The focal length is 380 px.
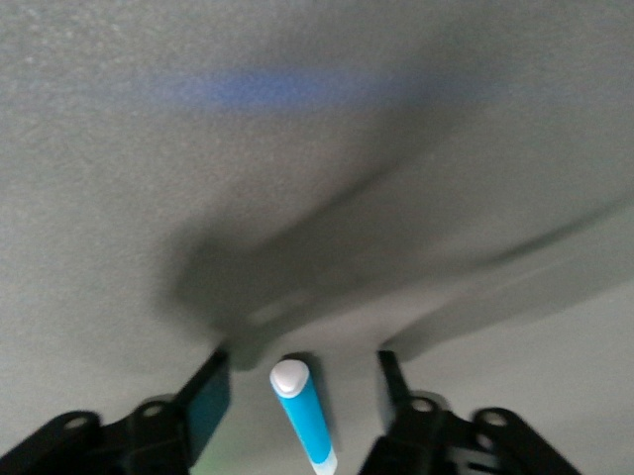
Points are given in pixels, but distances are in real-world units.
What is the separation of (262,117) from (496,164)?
55mm

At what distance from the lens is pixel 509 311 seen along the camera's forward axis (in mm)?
133

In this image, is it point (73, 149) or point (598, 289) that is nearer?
point (73, 149)

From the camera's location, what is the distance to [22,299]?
0.111 meters

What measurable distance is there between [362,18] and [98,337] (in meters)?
0.125

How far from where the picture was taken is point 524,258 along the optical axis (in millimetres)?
114

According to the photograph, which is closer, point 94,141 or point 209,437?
point 94,141

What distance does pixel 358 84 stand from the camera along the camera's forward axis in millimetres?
74

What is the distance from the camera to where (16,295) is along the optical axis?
11.0 cm

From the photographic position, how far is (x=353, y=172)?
0.088 meters

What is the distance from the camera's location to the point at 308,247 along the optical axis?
104mm

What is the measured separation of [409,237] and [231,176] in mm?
50

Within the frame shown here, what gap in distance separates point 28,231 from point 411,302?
109 mm

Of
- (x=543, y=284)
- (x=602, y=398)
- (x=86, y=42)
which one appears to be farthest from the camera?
(x=602, y=398)

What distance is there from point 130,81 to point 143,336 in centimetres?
8.9

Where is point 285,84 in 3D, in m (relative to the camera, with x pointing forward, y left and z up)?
(0.073, 0.006, 0.029)

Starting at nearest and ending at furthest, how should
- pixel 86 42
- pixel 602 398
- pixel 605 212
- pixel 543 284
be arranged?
pixel 86 42 < pixel 605 212 < pixel 543 284 < pixel 602 398

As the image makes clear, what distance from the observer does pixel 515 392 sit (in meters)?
0.183

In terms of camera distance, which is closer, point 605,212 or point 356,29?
point 356,29

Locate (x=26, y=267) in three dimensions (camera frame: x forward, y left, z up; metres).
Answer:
(0.102, 0.079, -0.008)

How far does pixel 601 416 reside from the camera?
0.215m

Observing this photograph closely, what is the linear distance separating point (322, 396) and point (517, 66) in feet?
0.483

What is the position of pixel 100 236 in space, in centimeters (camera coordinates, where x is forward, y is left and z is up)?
(9.6, 5.5, 0.1)
